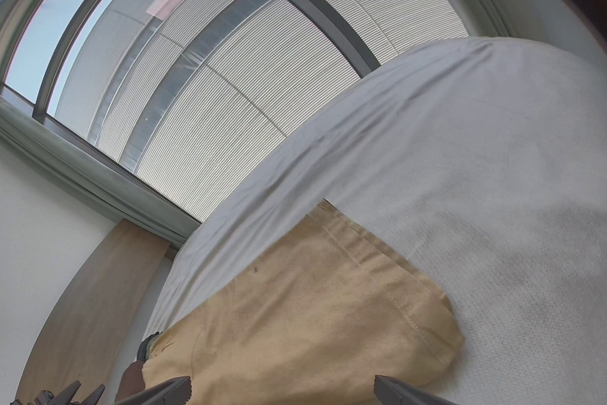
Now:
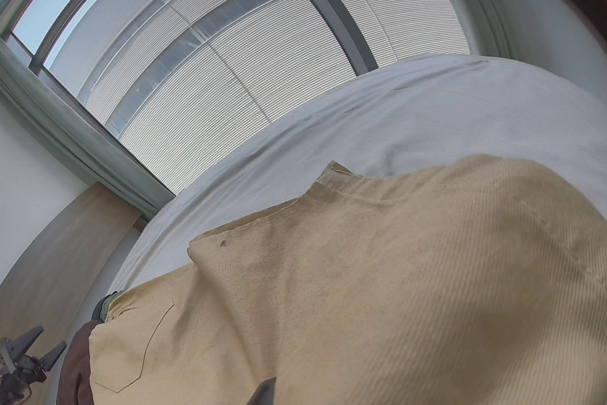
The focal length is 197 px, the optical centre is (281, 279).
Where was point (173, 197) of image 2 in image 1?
[199, 225]
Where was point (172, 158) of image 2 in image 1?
[191, 186]
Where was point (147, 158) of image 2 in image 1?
[168, 190]
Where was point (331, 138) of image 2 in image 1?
[354, 172]
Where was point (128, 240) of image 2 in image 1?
[161, 270]
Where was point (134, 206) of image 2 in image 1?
[162, 237]
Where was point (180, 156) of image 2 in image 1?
[200, 183]
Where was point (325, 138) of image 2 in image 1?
[347, 171]
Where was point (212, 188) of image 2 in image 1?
[237, 224]
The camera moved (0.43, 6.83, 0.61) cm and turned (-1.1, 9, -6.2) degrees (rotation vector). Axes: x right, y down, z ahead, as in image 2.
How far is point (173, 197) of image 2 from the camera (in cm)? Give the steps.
Same point in image 1: (199, 225)
Lens distortion: too large to triangulate
Depth ~ 112.1 cm
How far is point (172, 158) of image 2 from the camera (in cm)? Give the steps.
Same point in image 1: (191, 186)
Lens distortion: too large to triangulate
Depth ~ 100.4 cm
